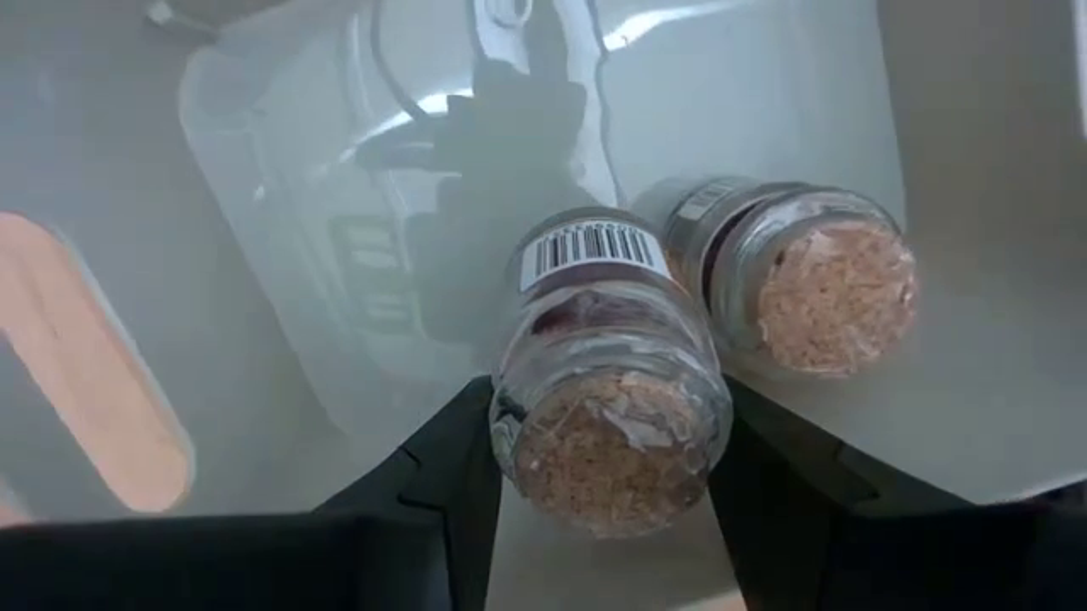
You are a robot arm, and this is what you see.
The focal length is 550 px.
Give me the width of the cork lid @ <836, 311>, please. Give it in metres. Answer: 0.029 m
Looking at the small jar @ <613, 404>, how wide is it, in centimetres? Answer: 3.5 cm
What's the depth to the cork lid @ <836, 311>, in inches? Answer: 3.8 in
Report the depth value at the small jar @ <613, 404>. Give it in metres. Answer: 0.075 m
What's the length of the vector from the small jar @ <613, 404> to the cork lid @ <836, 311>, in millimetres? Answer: 50 mm
